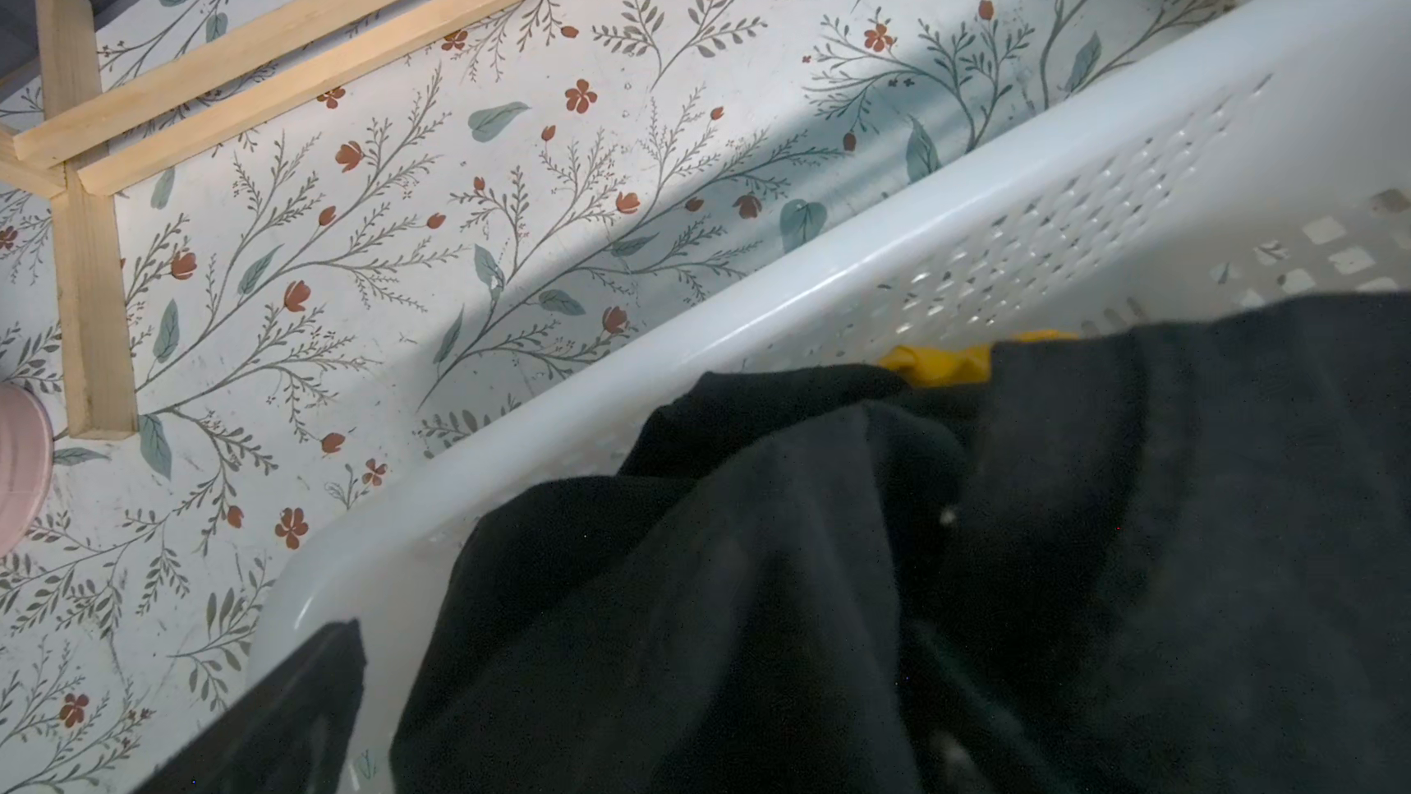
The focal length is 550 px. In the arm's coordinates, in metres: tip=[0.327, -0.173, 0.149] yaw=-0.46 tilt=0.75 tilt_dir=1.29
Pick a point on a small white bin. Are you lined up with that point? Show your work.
Small white bin: at (1212, 187)
Where the gripper would land, going straight down: (677, 562)
Gap right in the image ≈ 0.173 m
Gap up in the image ≈ 0.110 m
Image right, in the arm's axes = (cos(yaw), sin(yaw)) = (cos(-0.46), sin(-0.46)) = (0.896, -0.444)
Image up, in the arm's axes = (-sin(yaw), cos(yaw)) = (0.444, 0.896)
Move = gap right × image right + gap up × image up = 0.173 × (0.896, -0.444) + 0.110 × (0.444, 0.896) = (0.204, 0.022) m
New position = tip + move = (0.327, -0.173) + (0.204, 0.022) = (0.531, -0.151) m
Distance to move = √(0.204² + 0.022²) = 0.205 m
Lined up (within 0.02 m)? 0.205 ≥ 0.02, so no
